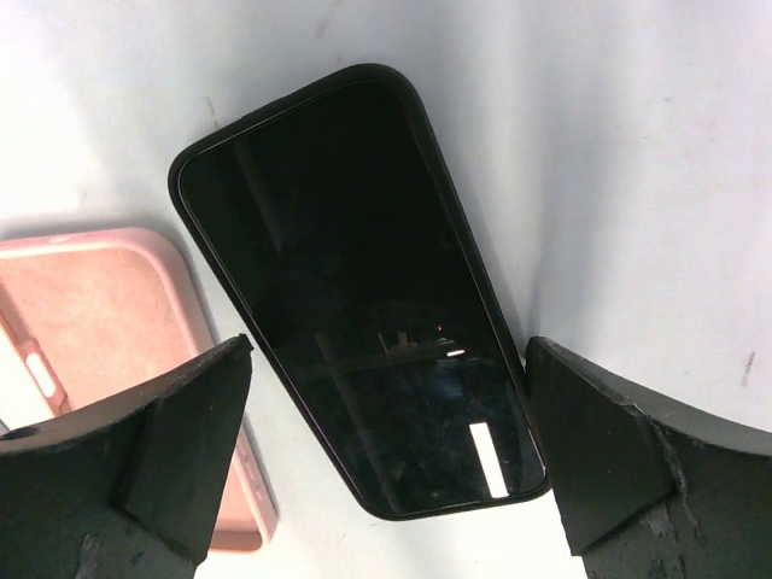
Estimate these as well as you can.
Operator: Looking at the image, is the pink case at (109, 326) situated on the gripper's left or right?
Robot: left
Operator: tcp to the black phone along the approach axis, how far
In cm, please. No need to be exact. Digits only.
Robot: 1
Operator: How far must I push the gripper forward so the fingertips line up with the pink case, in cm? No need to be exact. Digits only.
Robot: 2
